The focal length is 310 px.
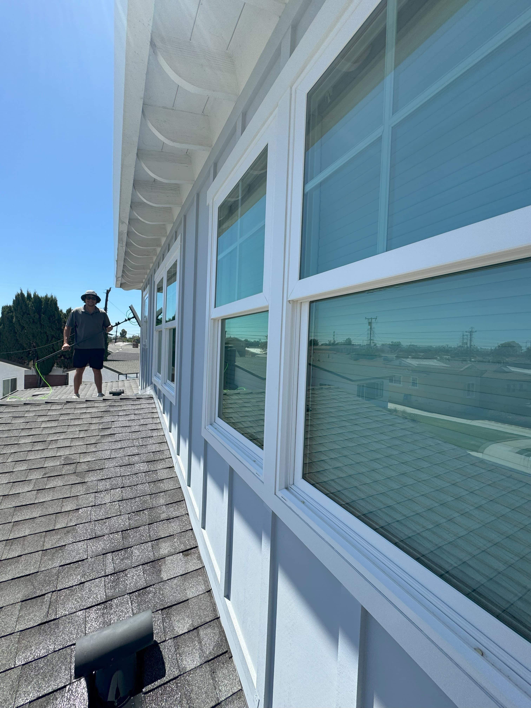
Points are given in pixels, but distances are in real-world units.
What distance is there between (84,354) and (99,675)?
3.84 metres

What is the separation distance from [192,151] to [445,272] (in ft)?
8.62

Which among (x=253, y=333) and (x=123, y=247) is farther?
(x=123, y=247)

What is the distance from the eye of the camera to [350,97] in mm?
928

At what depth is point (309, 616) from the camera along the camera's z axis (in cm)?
102

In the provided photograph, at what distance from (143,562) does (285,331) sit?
6.02 ft

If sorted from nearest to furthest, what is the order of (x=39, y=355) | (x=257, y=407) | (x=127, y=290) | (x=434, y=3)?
(x=434, y=3)
(x=257, y=407)
(x=127, y=290)
(x=39, y=355)

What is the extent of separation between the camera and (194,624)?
1697 mm

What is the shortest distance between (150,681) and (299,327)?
1758 millimetres

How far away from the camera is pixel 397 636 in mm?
657

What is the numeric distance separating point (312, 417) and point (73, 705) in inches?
64.8

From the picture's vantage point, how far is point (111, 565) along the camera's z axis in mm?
1949

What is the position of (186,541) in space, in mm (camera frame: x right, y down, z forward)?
(-557, 1326, 2217)

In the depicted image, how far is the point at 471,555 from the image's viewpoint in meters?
0.61

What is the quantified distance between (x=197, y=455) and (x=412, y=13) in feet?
8.09

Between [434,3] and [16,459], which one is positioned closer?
[434,3]

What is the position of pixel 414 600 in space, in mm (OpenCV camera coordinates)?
(308, 510, 647)

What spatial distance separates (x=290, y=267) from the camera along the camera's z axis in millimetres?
1133

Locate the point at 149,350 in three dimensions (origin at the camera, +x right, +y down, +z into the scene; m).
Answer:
(-2.36, -0.07, 6.39)

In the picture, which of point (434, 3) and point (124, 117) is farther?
point (124, 117)

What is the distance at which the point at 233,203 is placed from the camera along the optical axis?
1.82 meters

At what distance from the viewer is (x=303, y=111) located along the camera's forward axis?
42.7 inches

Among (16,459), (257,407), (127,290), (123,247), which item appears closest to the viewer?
(257,407)
